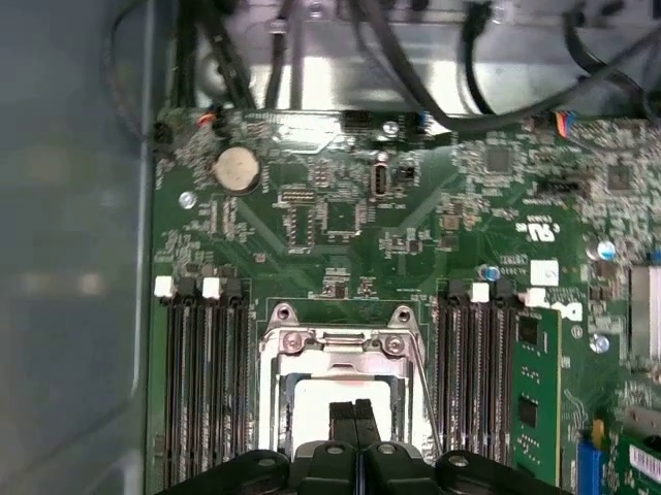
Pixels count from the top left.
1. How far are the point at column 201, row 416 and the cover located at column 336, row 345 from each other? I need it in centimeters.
7.0 cm
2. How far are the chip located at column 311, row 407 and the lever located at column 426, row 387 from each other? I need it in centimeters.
5.3 cm
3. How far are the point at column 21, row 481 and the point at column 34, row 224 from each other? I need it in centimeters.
7.3 cm
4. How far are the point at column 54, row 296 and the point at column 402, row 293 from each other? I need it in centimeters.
13.7 cm
